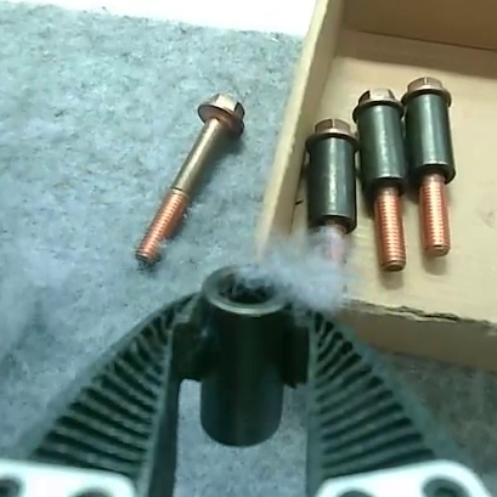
<question>To get the copper bolt seen at (220, 113) over to the small dark cylinder seen at (242, 387), would it have to move closer to the camera or farther from the camera?</question>
<answer>Closer</answer>
<question>To drag the small dark cylinder seen at (242, 387) across to the copper bolt seen at (220, 113), does it go up or down in the image?</question>
<answer>Up</answer>
<question>Is a finger opening of 4 cm wide enough for the small dark cylinder seen at (242, 387)?</question>
<answer>Yes</answer>
